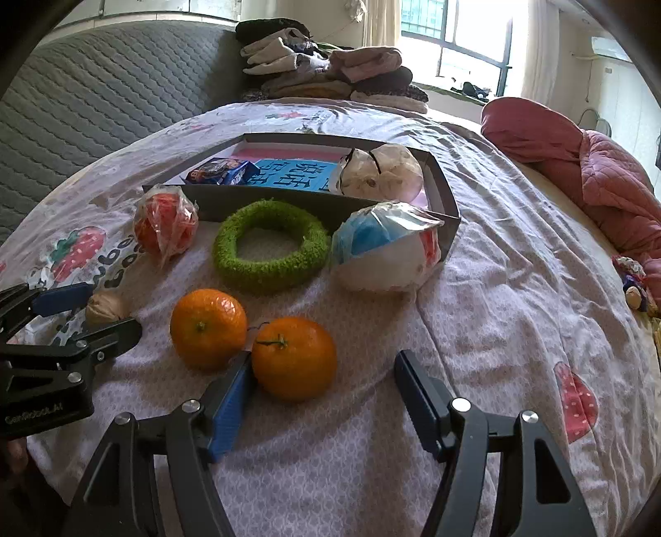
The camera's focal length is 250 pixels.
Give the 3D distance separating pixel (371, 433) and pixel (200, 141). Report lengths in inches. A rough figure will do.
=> 22 in
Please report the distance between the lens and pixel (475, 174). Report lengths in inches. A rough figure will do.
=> 14 in
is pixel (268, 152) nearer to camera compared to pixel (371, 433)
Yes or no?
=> no
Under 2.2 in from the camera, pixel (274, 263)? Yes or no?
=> no
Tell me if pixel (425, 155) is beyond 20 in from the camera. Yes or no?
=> no
